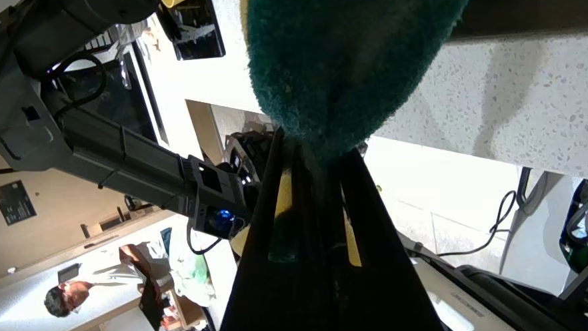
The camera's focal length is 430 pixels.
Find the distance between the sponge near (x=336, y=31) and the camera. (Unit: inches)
around 3.7 inches

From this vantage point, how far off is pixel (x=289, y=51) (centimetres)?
around 9.3 centimetres

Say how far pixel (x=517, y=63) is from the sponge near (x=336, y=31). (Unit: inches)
around 10.6 inches

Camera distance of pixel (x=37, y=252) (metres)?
around 3.033 metres

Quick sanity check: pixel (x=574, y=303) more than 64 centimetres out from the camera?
yes

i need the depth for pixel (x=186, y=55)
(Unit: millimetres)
around 965 millimetres

